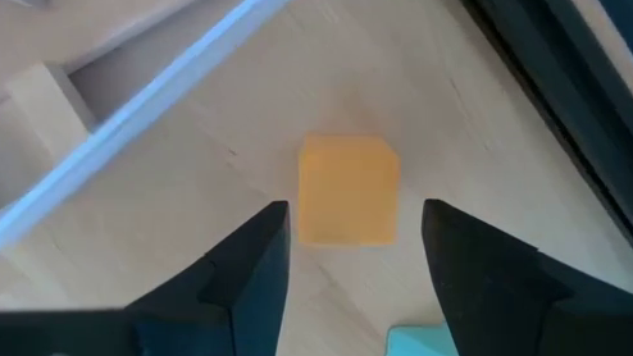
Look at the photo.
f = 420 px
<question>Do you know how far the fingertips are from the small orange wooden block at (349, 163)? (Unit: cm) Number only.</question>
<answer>2.7</answer>
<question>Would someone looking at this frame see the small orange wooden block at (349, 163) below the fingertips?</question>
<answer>no</answer>
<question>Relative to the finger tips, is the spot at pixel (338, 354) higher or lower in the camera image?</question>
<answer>lower</answer>
